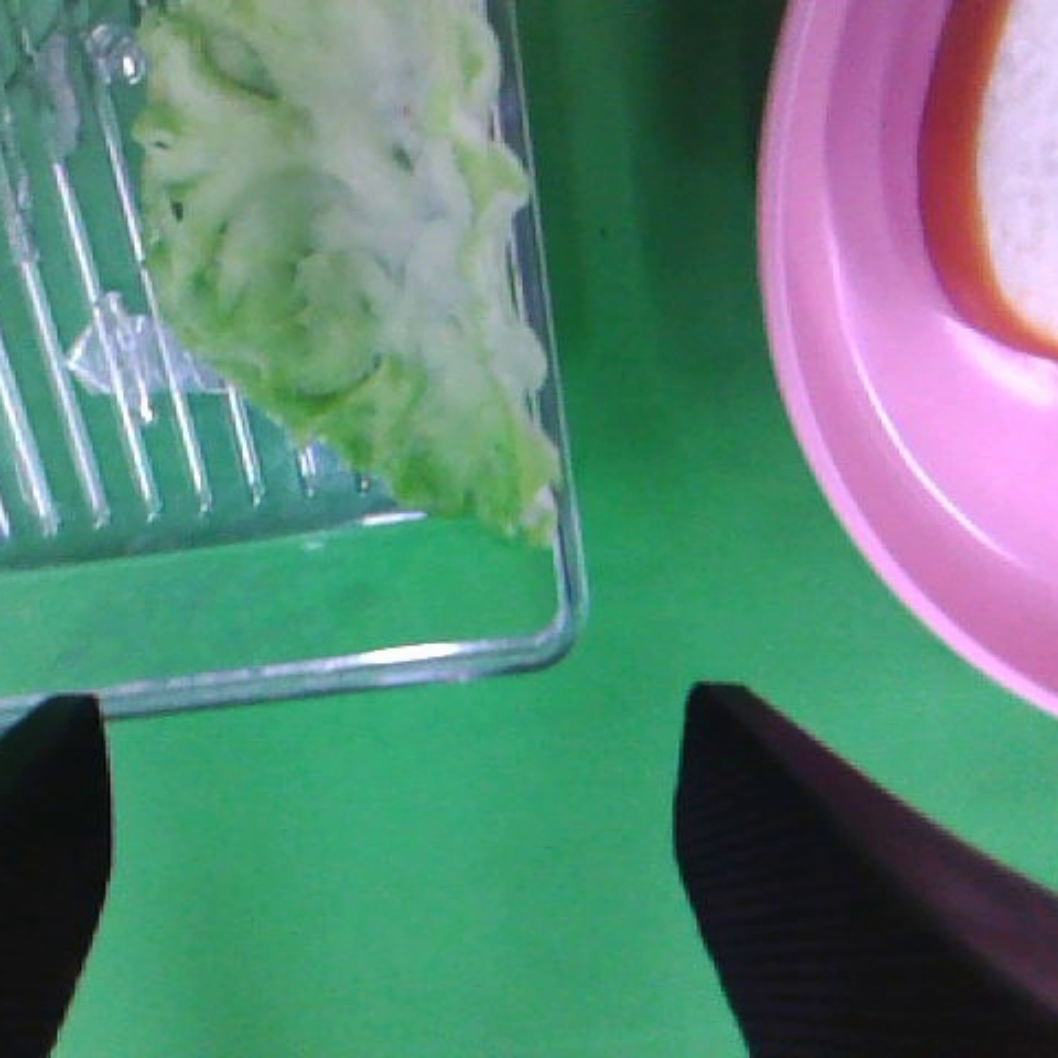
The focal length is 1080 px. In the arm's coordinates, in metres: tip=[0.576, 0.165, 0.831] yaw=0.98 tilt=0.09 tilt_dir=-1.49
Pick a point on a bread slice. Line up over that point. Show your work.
Bread slice: pixel (1012, 100)
Going straight down, the gripper lands at: (414, 453)
Offset right in the image ≈ 0.085 m
Offset up in the image ≈ 0.065 m
Image right, in the arm's axes = (cos(yaw), sin(yaw)) = (cos(0.98), sin(0.98)) = (0.557, 0.830)
Image up, in the arm's axes = (-sin(yaw), cos(yaw)) = (-0.830, 0.557)
Move = offset right × image right + offset up × image up = 0.085 × (0.557, 0.830) + 0.065 × (-0.830, 0.557) = (-0.007, 0.107) m
Goal = tip + move = (0.576, 0.165) + (-0.007, 0.107) = (0.569, 0.272) m
Distance to move = √((-0.007)² + 0.107²) = 0.107 m
Lined up to begin with (within 0.02 m)? 0.107 ≥ 0.02, so no
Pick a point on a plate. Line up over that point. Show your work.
Plate: pixel (948, 441)
Going straight down, the gripper lands at: (414, 453)
Offset right in the image ≈ 0.093 m
Offset up in the image ≈ 0.008 m
Image right, in the arm's axes = (cos(yaw), sin(yaw)) = (cos(0.98), sin(0.98)) = (0.557, 0.830)
Image up, in the arm's axes = (-sin(yaw), cos(yaw)) = (-0.830, 0.557)
Move = offset right × image right + offset up × image up = 0.093 × (0.557, 0.830) + 0.008 × (-0.830, 0.557) = (0.045, 0.082) m
Goal = tip + move = (0.576, 0.165) + (0.045, 0.082) = (0.621, 0.247) m
Distance to move = √(0.045² + 0.082²) = 0.094 m
Lined up to begin with (within 0.02 m)? 0.094 ≥ 0.02, so no
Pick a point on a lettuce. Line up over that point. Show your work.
Lettuce: pixel (336, 197)
Going straight down, the gripper lands at: (414, 453)
Offset right in the image ≈ -0.016 m
Offset up in the image ≈ 0.045 m
Image right, in the arm's axes = (cos(yaw), sin(yaw)) = (cos(0.98), sin(0.98)) = (0.557, 0.830)
Image up, in the arm's axes = (-sin(yaw), cos(yaw)) = (-0.830, 0.557)
Move = offset right × image right + offset up × image up = -0.016 × (0.557, 0.830) + 0.045 × (-0.830, 0.557) = (-0.046, 0.012) m
Goal = tip + move = (0.576, 0.165) + (-0.046, 0.012) = (0.530, 0.177) m
Distance to move = √((-0.046)² + 0.012²) = 0.048 m
Lined up to begin with (within 0.02 m)? 0.048 ≥ 0.02, so no
